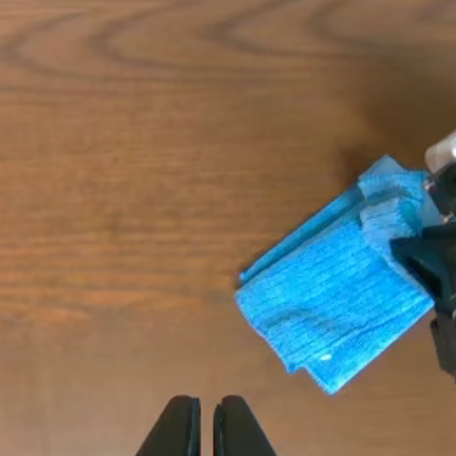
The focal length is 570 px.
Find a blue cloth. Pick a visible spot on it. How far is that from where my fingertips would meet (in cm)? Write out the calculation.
Where the fingertips would meet: at (197, 425), depth ~ 9.5 cm
Blue cloth: at (332, 299), depth ~ 42.2 cm
Ahead = object depth - fingertip depth = 42.2 - 9.5 = 32.7 cm
Right of the fingertips ~ 9.7 cm
Down from the fingertips ~ 2.2 cm
Total distance = sqrt(ahead**2 + right**2 + down**2) = sqrt(32.7**2 + 9.7**2 + 2.2**2) = 34.2 cm
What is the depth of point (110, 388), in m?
0.43
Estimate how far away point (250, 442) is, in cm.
7.4
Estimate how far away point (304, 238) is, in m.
0.46
